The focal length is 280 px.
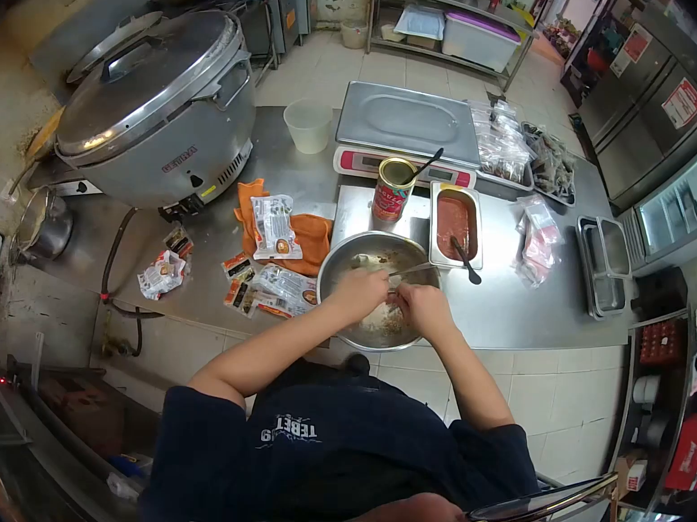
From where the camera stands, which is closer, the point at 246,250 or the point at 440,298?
the point at 440,298

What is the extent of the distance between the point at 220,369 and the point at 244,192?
44.7 centimetres

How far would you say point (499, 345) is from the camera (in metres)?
0.55

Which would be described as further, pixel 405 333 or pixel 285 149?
pixel 285 149

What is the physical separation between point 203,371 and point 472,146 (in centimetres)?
68.1

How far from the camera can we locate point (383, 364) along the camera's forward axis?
4.169ft

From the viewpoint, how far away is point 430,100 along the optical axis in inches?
23.42

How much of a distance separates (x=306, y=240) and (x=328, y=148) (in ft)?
0.96

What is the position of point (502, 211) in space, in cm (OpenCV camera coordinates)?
(40.4, -12.9, 64.3)

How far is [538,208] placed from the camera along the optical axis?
593 millimetres

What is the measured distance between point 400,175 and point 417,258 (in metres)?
0.16

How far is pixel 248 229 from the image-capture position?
1.992 ft

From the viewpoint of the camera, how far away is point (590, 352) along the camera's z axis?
123.6 centimetres

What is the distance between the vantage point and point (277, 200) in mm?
605

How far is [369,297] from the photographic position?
1.331 ft

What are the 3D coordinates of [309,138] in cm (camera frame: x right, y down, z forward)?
(-10.3, -32.7, 68.4)

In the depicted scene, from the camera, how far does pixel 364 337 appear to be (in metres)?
0.51

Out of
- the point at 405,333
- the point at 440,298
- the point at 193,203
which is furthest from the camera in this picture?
the point at 193,203

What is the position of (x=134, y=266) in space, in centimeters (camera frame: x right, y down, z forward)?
(-59.3, 1.6, 60.4)

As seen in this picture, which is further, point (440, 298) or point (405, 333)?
point (405, 333)

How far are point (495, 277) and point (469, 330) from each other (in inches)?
5.66

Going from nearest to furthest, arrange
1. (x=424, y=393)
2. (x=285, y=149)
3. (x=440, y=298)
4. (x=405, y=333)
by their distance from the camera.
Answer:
(x=440, y=298), (x=405, y=333), (x=285, y=149), (x=424, y=393)

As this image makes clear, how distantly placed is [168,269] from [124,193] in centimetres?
21.3
